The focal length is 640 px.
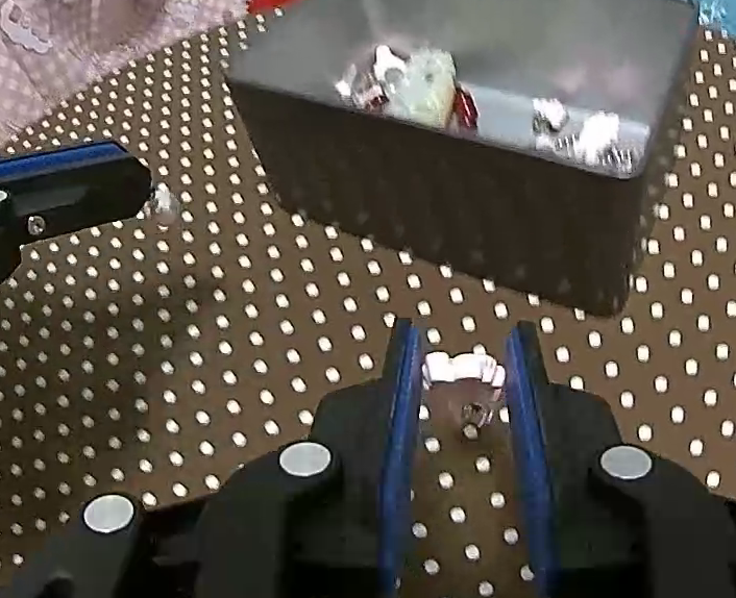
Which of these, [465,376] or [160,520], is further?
[465,376]

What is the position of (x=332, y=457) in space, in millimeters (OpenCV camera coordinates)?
(-5, 21, 82)

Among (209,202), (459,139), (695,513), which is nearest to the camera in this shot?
(695,513)

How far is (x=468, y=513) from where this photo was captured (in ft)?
0.585

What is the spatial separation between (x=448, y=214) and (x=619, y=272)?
0.056 meters

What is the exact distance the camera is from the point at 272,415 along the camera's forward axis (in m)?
0.211

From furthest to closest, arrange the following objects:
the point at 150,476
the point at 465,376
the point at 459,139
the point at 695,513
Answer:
the point at 150,476, the point at 459,139, the point at 465,376, the point at 695,513

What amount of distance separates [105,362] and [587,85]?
8.69 inches

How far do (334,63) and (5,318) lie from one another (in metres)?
0.187

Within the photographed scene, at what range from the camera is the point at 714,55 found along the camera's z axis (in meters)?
0.258

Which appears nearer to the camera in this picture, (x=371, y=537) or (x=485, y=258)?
(x=371, y=537)

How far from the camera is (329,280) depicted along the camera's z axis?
0.236m

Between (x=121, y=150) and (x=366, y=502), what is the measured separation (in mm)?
140

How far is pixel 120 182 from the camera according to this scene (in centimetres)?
16.9

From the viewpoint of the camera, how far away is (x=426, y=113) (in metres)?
0.260

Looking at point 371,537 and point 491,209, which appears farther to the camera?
point 491,209

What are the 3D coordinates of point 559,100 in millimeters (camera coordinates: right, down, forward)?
(80, -83, 254)

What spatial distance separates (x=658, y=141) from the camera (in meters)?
0.158

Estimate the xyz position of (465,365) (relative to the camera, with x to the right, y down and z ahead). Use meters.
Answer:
(0.020, 0.014, 0.131)

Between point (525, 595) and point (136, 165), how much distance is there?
0.160 meters

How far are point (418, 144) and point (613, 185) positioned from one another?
57mm

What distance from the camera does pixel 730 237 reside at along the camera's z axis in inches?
8.07

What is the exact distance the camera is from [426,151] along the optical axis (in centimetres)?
17.9
